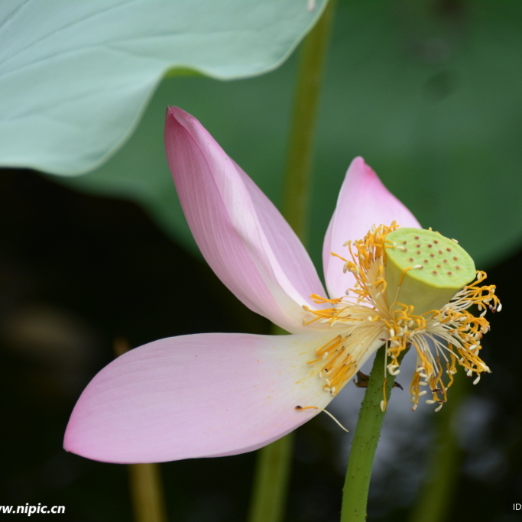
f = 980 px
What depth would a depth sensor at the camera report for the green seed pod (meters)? Close to 0.298 m.
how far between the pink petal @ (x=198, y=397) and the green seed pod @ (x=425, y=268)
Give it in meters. Estimated: 0.079 m.
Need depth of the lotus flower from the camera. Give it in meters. Roughly 0.310 m from the viewpoint.
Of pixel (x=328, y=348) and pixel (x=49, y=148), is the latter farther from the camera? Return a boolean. false
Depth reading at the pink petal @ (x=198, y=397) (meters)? 0.293 m from the camera.
